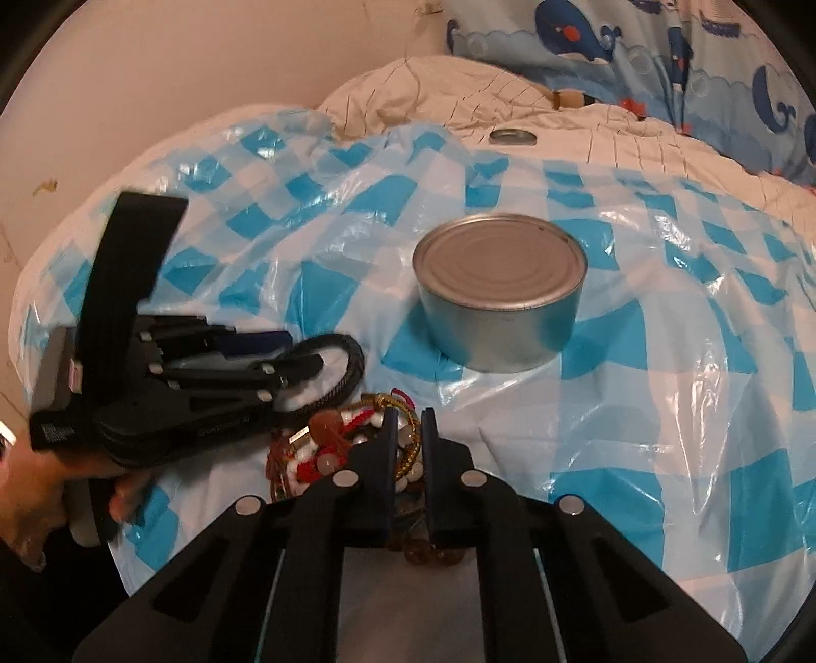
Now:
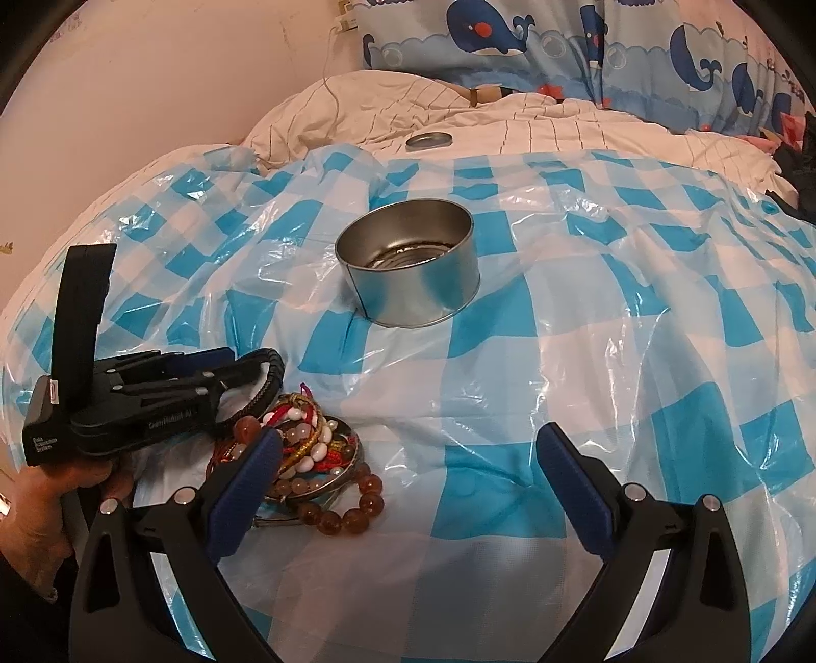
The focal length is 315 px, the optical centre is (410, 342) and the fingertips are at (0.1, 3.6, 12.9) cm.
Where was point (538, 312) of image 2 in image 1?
[649, 344]
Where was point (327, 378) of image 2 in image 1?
[419, 383]
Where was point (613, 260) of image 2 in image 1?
[714, 303]
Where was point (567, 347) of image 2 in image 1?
[671, 388]
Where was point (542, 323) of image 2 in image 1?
[651, 356]
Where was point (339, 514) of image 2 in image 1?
[429, 542]
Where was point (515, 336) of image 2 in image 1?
[626, 366]
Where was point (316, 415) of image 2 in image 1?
[414, 426]
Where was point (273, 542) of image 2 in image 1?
[350, 568]
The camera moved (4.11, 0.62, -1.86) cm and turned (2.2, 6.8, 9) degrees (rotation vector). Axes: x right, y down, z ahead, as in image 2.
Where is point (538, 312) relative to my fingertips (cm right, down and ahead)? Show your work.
Same point in image 1: (649, 344)
Lens distortion: too large to triangulate
Depth by eye ≈ 16.9 cm
Right of the camera ≈ 7.3 cm
Down from the camera ≈ -1.7 cm
Offset = (right, down, depth) − fingertips = (7.3, -1.7, 16.9) − (0.1, 3.6, 12.9) = (7.2, -5.3, 4.0) cm
Between the fingers? no
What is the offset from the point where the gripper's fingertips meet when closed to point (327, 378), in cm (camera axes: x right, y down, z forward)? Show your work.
Same point in image 1: (419, 383)
Lens distortion: small
Without the rotation = (419, 383) rotated by (-2.2, -6.8, -9) degrees = (389, 396)
Parallax in x = 389 − 327 = 62 px
Pixels from centre = 389 − 410 = -21 px
Depth = (focal length × move right − pixels from centre × move ahead) / parallax = (315 × 4.11 − (-21) × (-1.86)) / 62 = (1294.65 − 39.06) / 62 = 1255.59 / 62 = 20.3 cm
Right of the camera ≈ -5.5 cm
Down from the camera ≈ 2.4 cm
Offset = (right, down, depth) − fingertips = (-5.5, 2.4, 20.3) − (0.1, 3.6, 12.9) = (-5.6, -1.2, 7.4) cm
Between the fingers? no
